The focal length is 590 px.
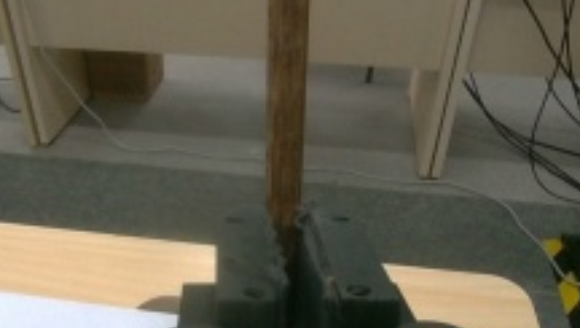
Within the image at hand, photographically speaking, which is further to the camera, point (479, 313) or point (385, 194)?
point (385, 194)

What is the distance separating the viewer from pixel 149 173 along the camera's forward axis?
1.695m

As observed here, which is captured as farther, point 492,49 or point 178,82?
point 178,82

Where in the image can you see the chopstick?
(291, 52)

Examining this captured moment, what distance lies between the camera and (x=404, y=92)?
7.274 ft

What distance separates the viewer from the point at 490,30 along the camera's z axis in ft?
4.946

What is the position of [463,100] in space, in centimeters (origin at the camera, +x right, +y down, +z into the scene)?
(60.0, -21.7, 215.0)

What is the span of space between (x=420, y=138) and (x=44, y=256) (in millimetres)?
1460

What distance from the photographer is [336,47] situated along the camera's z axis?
156.9cm

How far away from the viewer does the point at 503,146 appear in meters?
1.901

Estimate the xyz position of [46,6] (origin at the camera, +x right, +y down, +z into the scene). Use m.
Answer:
(-0.664, -0.429, 1.569)

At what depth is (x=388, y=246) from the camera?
147.0 cm

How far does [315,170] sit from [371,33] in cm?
42.5

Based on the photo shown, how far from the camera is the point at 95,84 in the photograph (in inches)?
81.46

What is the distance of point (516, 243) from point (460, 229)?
0.135 meters

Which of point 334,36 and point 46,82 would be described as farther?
point 46,82

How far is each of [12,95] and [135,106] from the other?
1.563 feet

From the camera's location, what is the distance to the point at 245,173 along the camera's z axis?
67.66 inches
